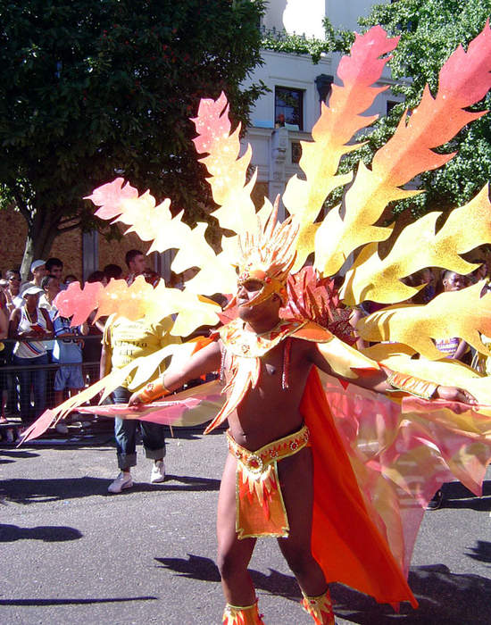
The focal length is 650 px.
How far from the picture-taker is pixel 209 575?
3.65 metres

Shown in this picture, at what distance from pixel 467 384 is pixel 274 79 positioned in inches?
666

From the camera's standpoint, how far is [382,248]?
1298cm

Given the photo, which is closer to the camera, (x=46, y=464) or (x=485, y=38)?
(x=485, y=38)

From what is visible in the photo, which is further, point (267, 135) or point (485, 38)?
point (267, 135)

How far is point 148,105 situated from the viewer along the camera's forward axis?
943 centimetres

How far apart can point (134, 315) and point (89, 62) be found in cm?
663

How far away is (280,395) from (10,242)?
530 inches

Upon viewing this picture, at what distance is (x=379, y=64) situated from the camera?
2818 millimetres

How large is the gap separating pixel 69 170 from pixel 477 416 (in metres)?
8.03

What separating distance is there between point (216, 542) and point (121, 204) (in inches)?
88.3

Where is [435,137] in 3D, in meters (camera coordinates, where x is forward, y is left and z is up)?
(2.60, -0.76, 0.70)

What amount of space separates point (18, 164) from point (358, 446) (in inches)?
310

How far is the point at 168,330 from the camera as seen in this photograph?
4996 mm

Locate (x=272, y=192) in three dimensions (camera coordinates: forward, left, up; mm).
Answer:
(17172, -722, 3186)

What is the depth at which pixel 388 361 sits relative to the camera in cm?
264

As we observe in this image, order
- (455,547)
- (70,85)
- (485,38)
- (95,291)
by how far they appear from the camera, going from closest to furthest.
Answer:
1. (485,38)
2. (95,291)
3. (455,547)
4. (70,85)

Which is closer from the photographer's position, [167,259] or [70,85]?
[70,85]

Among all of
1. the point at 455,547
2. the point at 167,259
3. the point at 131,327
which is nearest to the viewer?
the point at 455,547

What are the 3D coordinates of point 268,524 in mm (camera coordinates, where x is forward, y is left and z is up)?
(2629, -92, -861)

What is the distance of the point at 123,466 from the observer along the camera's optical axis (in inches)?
201

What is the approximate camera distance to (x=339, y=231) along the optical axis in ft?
9.39

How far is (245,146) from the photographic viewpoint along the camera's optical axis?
1530 cm
